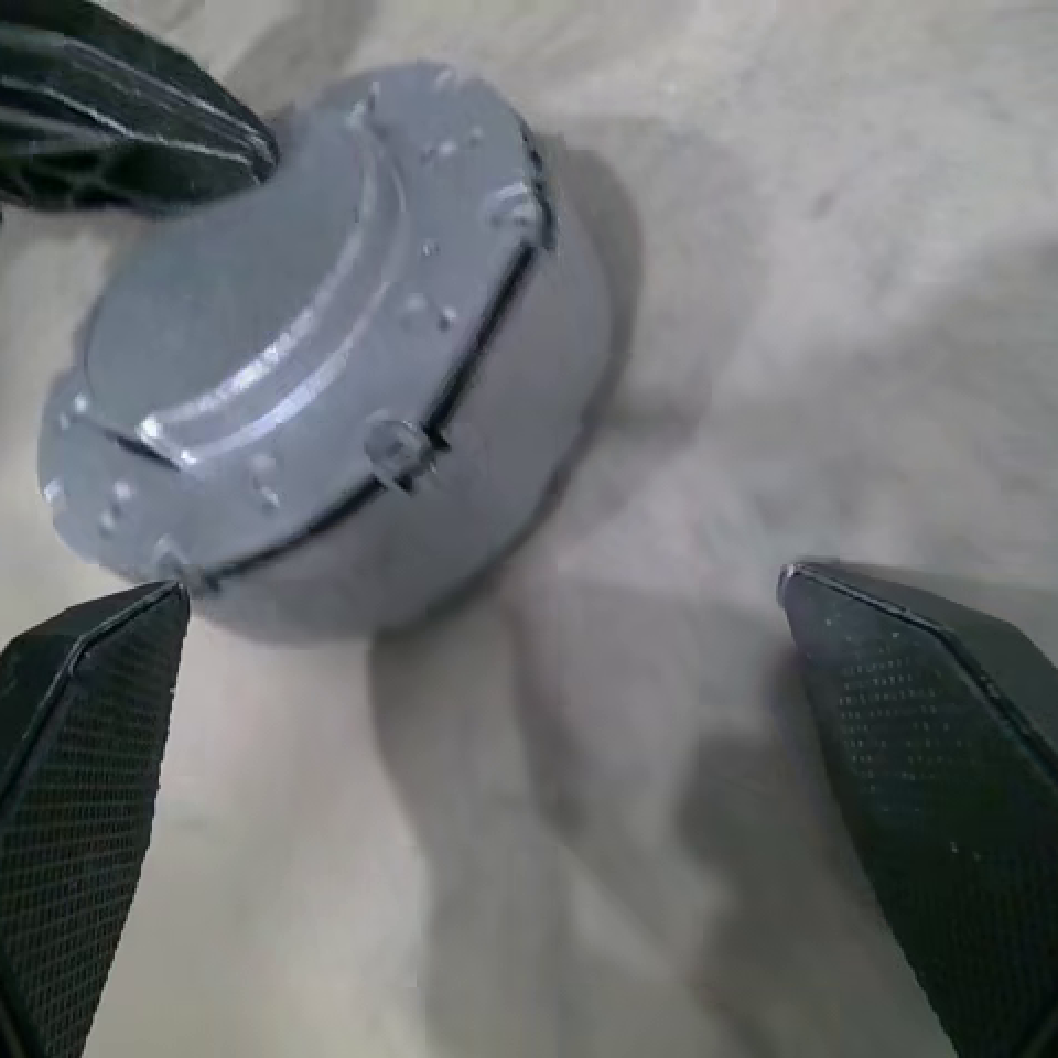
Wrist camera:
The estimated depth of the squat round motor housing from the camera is 4.2 in.
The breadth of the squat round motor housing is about 2.9 in.
